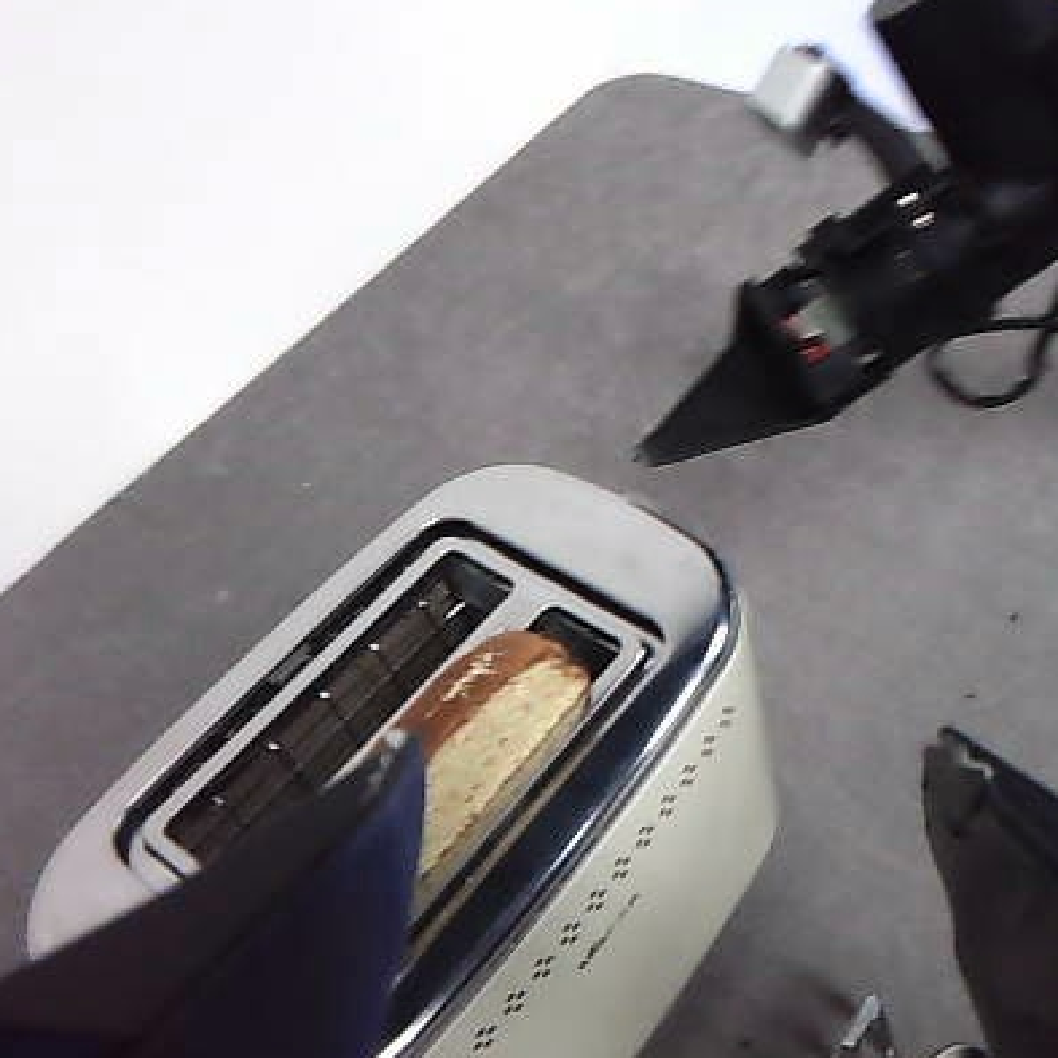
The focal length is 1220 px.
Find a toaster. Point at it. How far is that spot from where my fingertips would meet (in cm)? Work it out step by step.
Where the fingertips would meet: at (677, 774), depth ≈ 13.3 cm
Toaster: at (608, 876), depth ≈ 40.6 cm
Ahead = object depth − fingertip depth = 40.6 − 13.3 = 27.3 cm
Right of the fingertips ≈ -2.3 cm
Down from the fingertips ≈ 9.0 cm
Straight-line distance = √(ahead² + right² + down²) = √(27.3² + (-2.3)² + 9.0²) = 28.8 cm
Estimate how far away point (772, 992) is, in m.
0.524
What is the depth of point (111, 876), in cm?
40.2
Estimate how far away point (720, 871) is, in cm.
49.4
